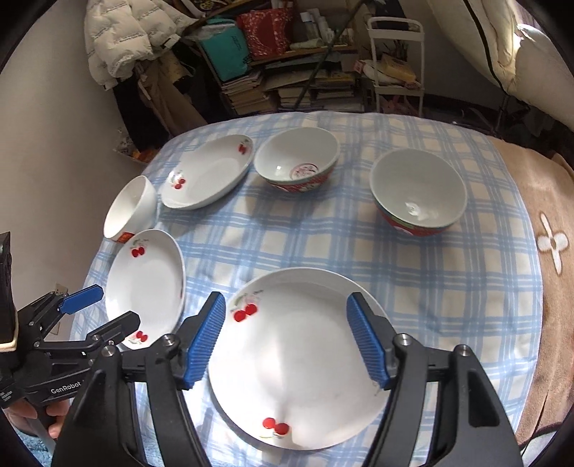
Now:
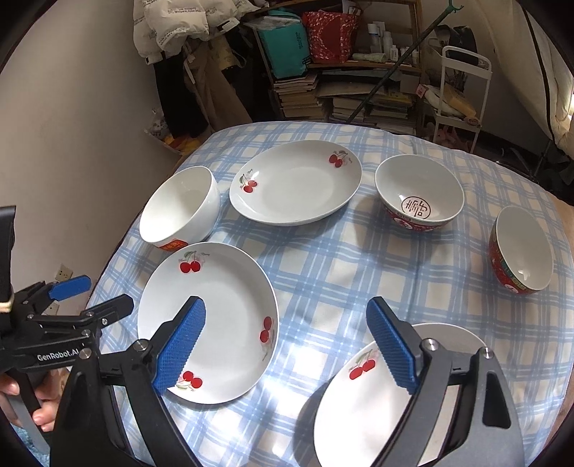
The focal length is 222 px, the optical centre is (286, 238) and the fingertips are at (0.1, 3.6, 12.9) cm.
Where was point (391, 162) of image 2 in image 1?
[276, 139]
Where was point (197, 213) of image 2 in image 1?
[135, 211]
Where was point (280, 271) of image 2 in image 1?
[193, 243]
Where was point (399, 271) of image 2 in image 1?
[282, 229]
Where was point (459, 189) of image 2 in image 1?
[335, 146]
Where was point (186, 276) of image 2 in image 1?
[136, 259]
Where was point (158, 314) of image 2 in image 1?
[118, 293]
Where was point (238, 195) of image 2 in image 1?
[168, 192]
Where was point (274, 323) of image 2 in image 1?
[183, 281]
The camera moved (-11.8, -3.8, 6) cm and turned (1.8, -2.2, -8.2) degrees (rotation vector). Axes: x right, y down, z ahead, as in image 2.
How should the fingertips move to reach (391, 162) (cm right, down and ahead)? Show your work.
Same point in image 1: (276, 139)
Lens distortion: too large to triangulate
Estimated depth ~ 25.0 cm
Right of the camera ~ 13.6 cm
Down from the camera ~ -9.8 cm
Offset = (right, down, depth) - fingertips = (13.6, -9.8, 25.0) - (0.1, 3.6, 12.9) = (13.5, -13.4, 12.1) cm
If I closed now, would that point be between the fingertips? no
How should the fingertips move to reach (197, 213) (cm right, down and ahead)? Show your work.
Same point in image 1: (135, 211)
Lens distortion: too large to triangulate
Estimated depth ~ 24.6 cm
Right of the camera ~ -10.5 cm
Down from the camera ~ -2.9 cm
Offset = (right, down, depth) - fingertips = (-10.5, -2.9, 24.6) - (0.1, 3.6, 12.9) = (-10.6, -6.5, 11.7) cm
If I closed now, would that point be between the fingertips? no
